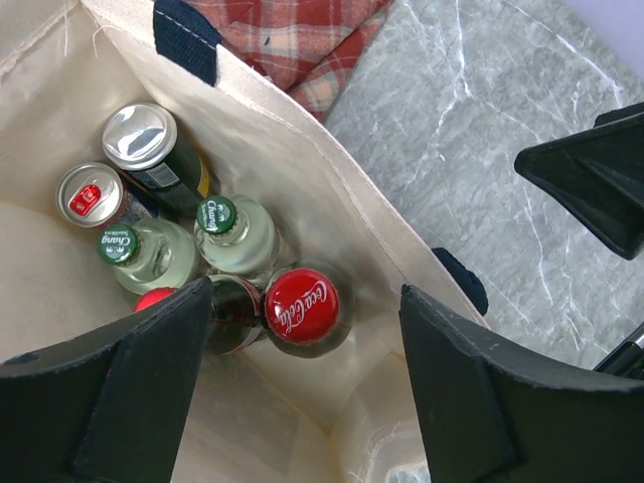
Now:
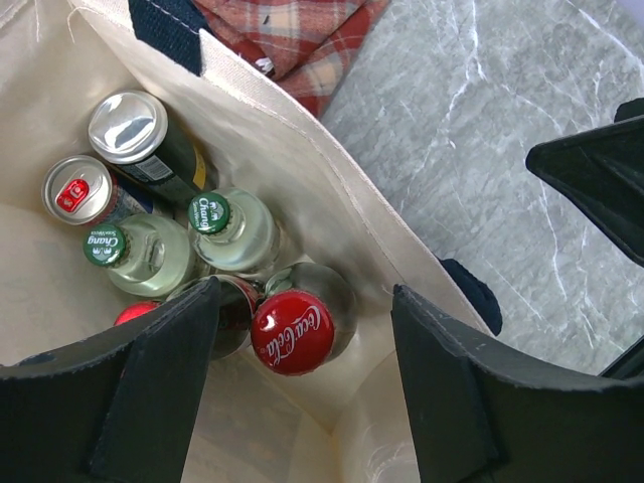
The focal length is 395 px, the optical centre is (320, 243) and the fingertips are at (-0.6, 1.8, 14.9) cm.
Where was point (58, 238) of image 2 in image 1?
[70, 241]
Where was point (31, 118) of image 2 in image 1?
[51, 126]
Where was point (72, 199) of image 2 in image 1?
[85, 203]
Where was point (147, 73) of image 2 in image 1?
[160, 86]
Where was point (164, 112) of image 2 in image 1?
[174, 122]
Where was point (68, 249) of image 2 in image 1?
[79, 250]
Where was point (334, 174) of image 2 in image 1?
[335, 175]
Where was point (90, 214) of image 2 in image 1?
[101, 218]
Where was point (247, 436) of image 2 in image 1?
[249, 430]
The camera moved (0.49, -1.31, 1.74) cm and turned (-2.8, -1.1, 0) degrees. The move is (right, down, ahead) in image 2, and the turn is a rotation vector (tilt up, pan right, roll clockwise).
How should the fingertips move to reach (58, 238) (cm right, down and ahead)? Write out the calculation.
Same point in image 1: (70, 241)
Lens distortion: small
With the camera's turn undone = (70, 241) rotated by (2.8, 1.1, 0) degrees = (80, 222)
Disparity in x = 80 - 58 = 22 px
Pixels from centre = 80 - 320 = -240 px
Depth = (focal length * move right - pixels from centre * move ahead) / disparity = (395 * 0.49 - (-240) * 1.74) / 22 = (193.55 - (-417.6)) / 22 = 611.15 / 22 = 27.8 cm
Right of the camera ~ -18.7 cm
Down from the camera ~ -0.4 cm
From the fingertips = (right, down, depth) - fingertips = (-18.7, -0.4, 27.8) - (-0.6, 1.8, 14.9) = (-18.1, -2.2, 12.9) cm
Would the fingertips close on that exact spot? no
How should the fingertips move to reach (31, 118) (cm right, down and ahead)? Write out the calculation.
Same point in image 1: (51, 126)
Lens distortion: small
With the camera's turn undone = (51, 126) rotated by (2.8, 1.1, 0) degrees = (58, 106)
Disparity in x = 58 - 31 = 27 px
Pixels from centre = 58 - 320 = -262 px
Depth = (focal length * move right - pixels from centre * move ahead) / disparity = (395 * 0.49 - (-262) * 1.74) / 27 = (193.55 - (-455.88)) / 27 = 649.43 / 27 = 24.1 cm
Right of the camera ~ -17.9 cm
Down from the camera ~ -7.8 cm
From the fingertips = (right, down, depth) - fingertips = (-17.9, -7.8, 24.1) - (-0.6, 1.8, 14.9) = (-17.3, -9.6, 9.2) cm
Would the fingertips close on that exact spot? no
